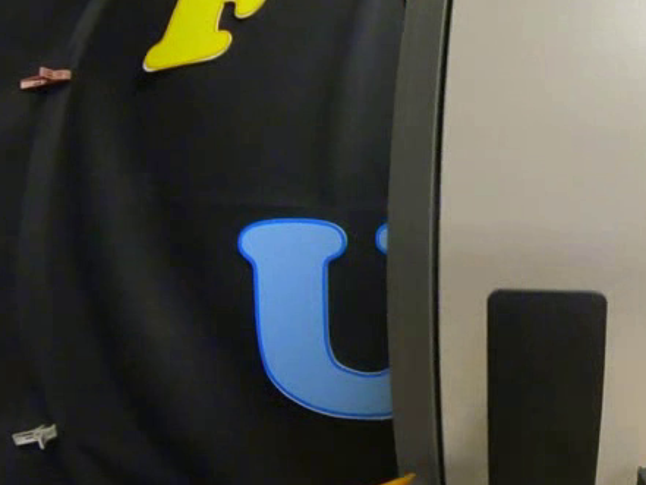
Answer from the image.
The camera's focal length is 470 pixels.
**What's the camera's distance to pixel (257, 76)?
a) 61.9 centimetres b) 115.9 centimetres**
a)

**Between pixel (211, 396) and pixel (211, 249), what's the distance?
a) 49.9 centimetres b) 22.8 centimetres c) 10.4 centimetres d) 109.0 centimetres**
b)

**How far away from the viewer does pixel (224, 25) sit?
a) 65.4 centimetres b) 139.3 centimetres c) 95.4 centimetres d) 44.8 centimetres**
a)

